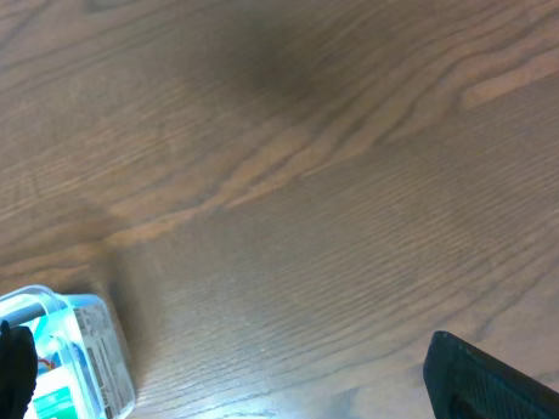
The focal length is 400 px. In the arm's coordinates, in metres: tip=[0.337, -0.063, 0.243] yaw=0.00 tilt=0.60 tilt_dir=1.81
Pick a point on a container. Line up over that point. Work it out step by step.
Container: pixel (83, 400)
Going straight down, the gripper lands at: (277, 302)
Gap right in the image ≈ -0.142 m
Gap up in the image ≈ -0.070 m
Image right, in the arm's axes = (cos(yaw), sin(yaw)) = (cos(0.00), sin(0.00)) = (1.000, 0.000)
Image up, in the arm's axes = (-sin(yaw), cos(yaw)) = (0.000, 1.000)
Move = gap right · image right + gap up · image up = -0.142 · (1.000, 0.000) + (-0.070) · (0.000, 1.000) = (-0.142, -0.070) m
Target = tip + move = (0.337, -0.063) + (-0.142, -0.070) = (0.195, -0.133) m
Distance to move = √((-0.142)² + (-0.070)²) = 0.158 m
Lined up before the move (within 0.02 m)? 0.158 ≥ 0.02, so no
